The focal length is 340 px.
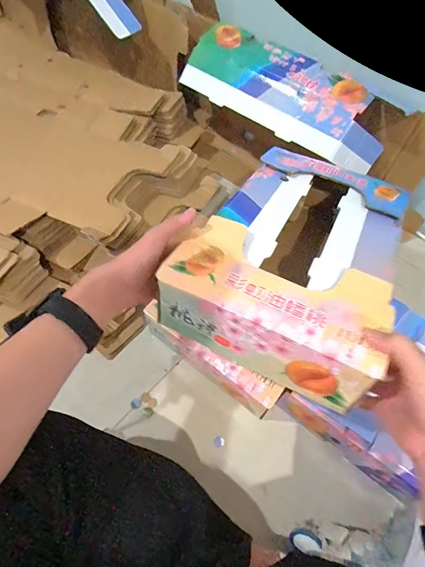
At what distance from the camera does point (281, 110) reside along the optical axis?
0.695 metres

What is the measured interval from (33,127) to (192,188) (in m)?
0.392

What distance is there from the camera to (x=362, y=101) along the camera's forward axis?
64.3 cm

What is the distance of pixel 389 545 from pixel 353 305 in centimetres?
30.4

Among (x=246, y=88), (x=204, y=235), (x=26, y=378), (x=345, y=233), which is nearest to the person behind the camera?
(x=26, y=378)

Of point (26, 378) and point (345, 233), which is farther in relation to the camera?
point (345, 233)

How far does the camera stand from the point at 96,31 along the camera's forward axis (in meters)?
1.015

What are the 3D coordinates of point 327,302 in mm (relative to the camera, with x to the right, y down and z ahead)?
(124, 21, 363)

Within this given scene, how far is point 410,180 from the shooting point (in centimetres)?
70.7

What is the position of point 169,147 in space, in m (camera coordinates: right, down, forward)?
(-0.092, -0.292, 0.727)

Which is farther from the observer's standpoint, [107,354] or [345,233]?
[107,354]

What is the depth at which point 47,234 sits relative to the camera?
0.629m

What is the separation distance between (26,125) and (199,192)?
1.397 feet

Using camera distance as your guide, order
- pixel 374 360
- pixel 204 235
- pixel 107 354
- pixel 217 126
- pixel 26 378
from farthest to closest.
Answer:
pixel 217 126, pixel 107 354, pixel 204 235, pixel 374 360, pixel 26 378

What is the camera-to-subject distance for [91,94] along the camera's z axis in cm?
81.6

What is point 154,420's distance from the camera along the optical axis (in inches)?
21.38

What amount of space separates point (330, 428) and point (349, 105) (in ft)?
1.864

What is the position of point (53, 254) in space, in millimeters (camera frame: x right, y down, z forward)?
(-301, -56, 643)

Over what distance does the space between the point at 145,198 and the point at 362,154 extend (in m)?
0.452

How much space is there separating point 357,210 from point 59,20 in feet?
3.616

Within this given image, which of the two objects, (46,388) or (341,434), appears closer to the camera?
(46,388)

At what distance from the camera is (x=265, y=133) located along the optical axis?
94.9 cm

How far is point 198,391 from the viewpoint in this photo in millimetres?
575
